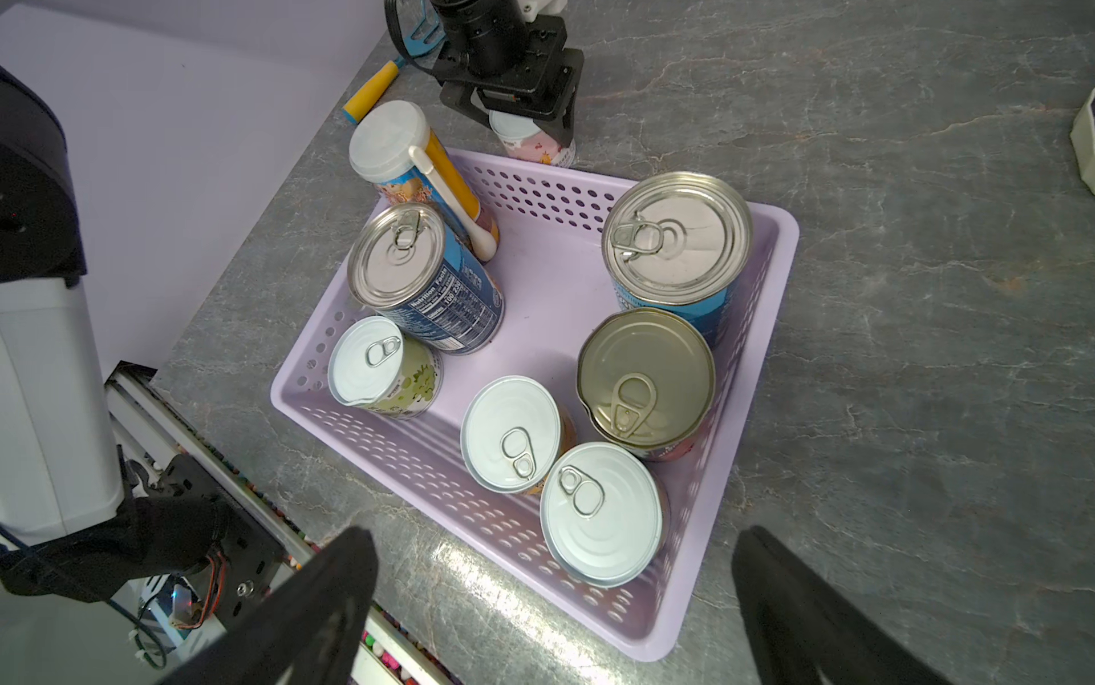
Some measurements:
is the pale-lidded can seen at <678, 224> thinner than 20 centimetres across
(yes/no) Answer: Yes
Which one is closer to the lens, the pale-lidded can seen at <678, 224> or the blue soup can seen at <416, 274>, in this image? Answer: pale-lidded can
Do you know how wide the blue soup can seen at <416, 274> is? [centimetres] Answer: 7.5
